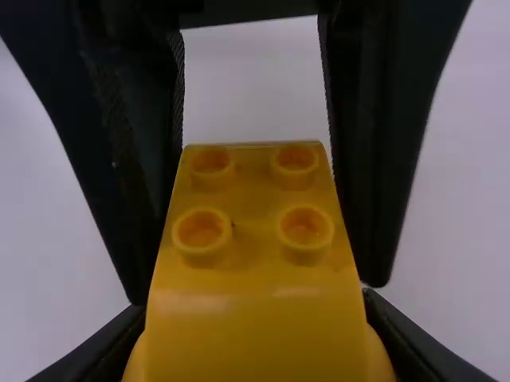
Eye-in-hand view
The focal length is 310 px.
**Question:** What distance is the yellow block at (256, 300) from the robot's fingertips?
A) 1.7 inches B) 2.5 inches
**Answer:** A

